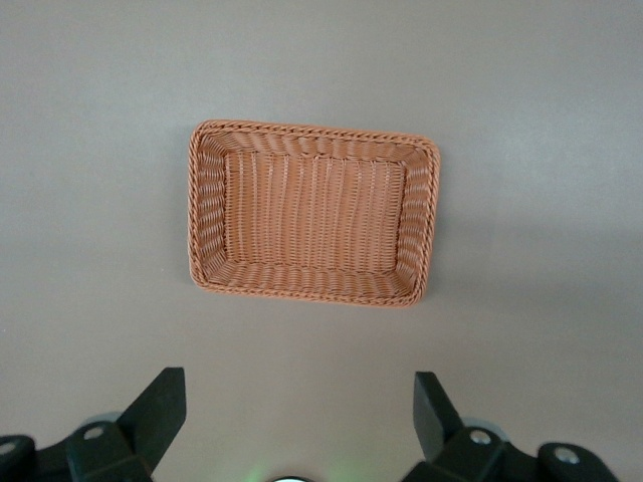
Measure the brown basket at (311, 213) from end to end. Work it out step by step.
Real size ≈ 34.2 cm
Opposite edges: (189, 202), (433, 223)
Apparent size = √((433 - 189)² + (223 - 202)²) = 245 px
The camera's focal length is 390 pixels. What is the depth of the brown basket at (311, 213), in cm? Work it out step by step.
Depth = focal length × real size / apparent size = 390 × 34.2 / 245 = 54.4 cm
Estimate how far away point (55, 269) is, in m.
0.633
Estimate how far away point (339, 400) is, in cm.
66.9
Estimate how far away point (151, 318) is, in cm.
64.7
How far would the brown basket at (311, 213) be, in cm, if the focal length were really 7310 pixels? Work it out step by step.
Depth = focal length × real size / apparent size = 7310 × 34.2 / 245 = 1020.4 cm
